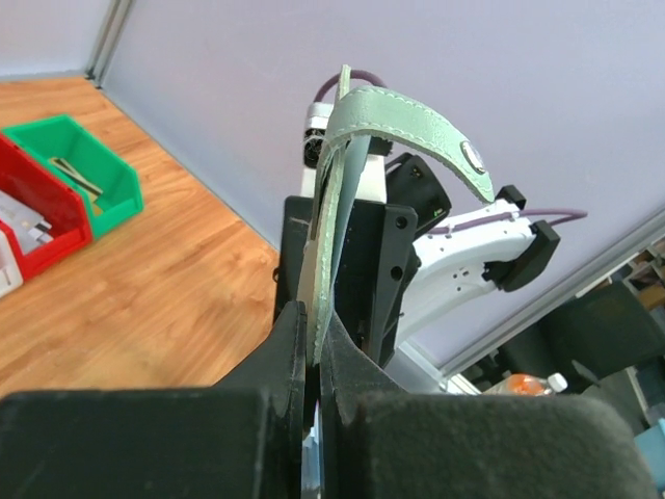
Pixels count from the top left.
Can you tell how far the spot at pixel column 476, row 77 is from the camera? Reply in plain English.

Roughly 0.765 metres from the viewpoint.

Can you tell how far the spot at pixel column 128, row 386 is from the camera? Reply in plain English.

Roughly 0.542 metres from the viewpoint.

Can you tell how far the spot at pixel column 43, row 314 is from the camera? Reply in plain English.

Roughly 0.533 metres from the viewpoint.

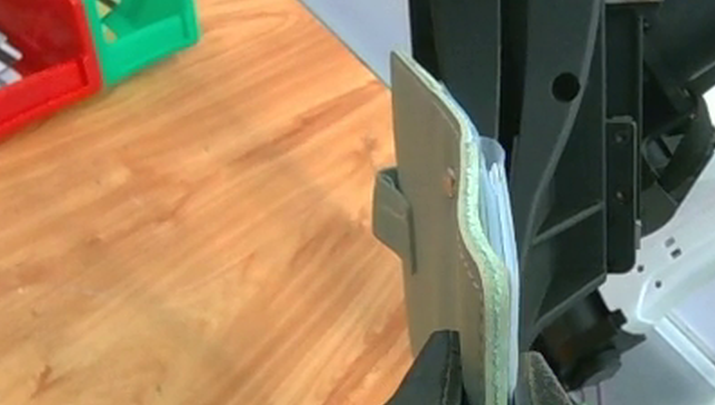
Can you tell how far the spot at pixel column 479, row 340 is from the camera? Reply in plain English.

Roughly 0.118 metres from the viewpoint.

Can you tell how far the spot at pixel column 584, row 210 is from the camera? Reply in plain English.

Roughly 0.228 metres from the viewpoint.

Can you tell how far the spot at pixel column 154, row 122 is from the camera? Reply in plain English.

Roughly 0.665 metres from the viewpoint.

